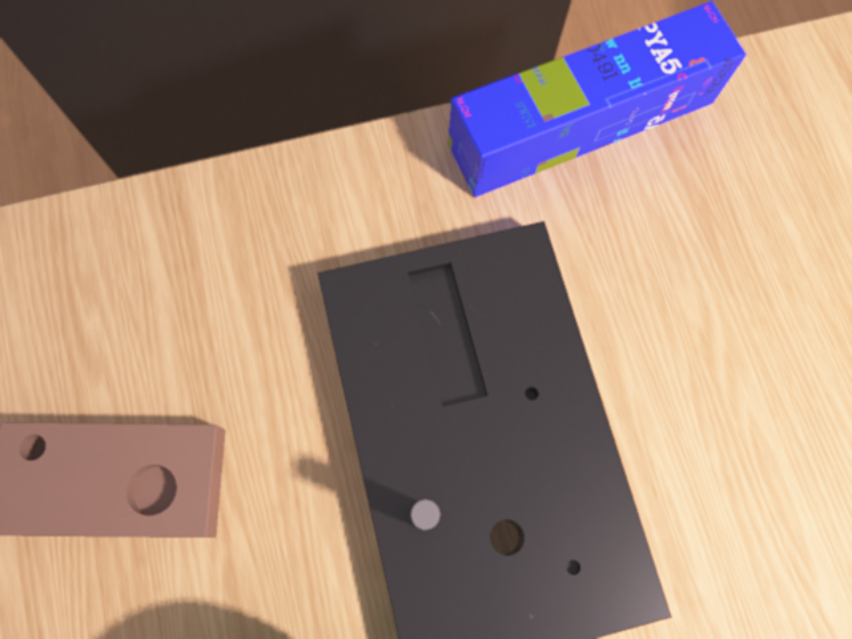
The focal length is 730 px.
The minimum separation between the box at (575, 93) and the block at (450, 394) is 29 mm.
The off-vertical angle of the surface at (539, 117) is 90 degrees.
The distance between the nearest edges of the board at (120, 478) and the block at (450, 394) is 60 mm.
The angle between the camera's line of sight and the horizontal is 74 degrees.
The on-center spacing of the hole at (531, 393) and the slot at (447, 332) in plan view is 49 mm.
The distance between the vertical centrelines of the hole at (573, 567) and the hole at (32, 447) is 249 mm.
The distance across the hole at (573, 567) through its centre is 6 mm.
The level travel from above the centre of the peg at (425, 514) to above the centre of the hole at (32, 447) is 181 mm.
